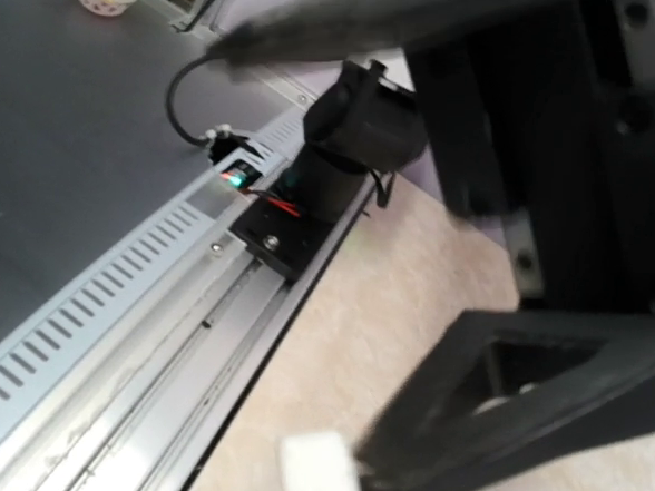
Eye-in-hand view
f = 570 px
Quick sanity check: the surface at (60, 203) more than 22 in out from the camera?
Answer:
No.
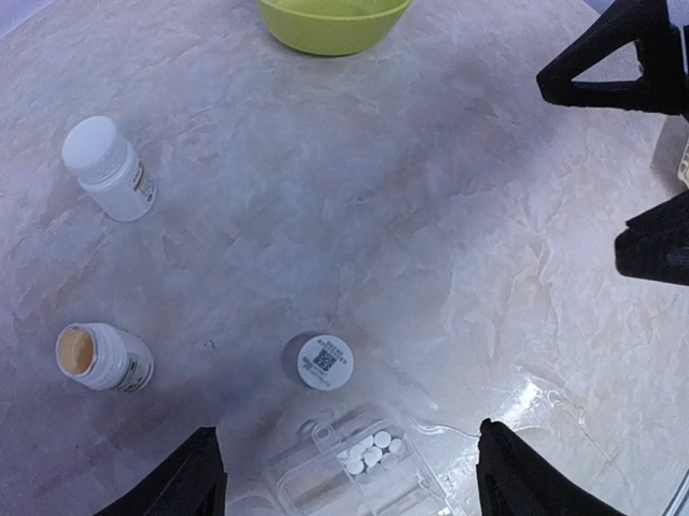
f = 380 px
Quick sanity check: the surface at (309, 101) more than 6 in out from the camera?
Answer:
Yes.
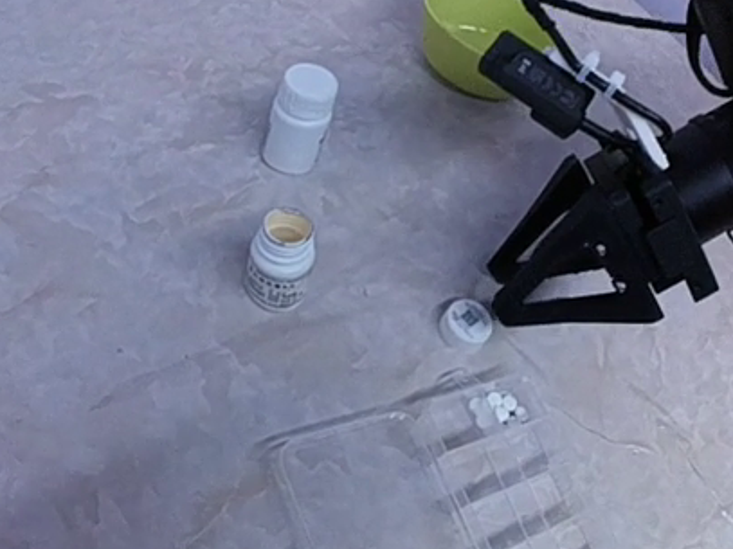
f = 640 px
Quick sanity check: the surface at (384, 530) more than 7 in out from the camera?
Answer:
Yes.
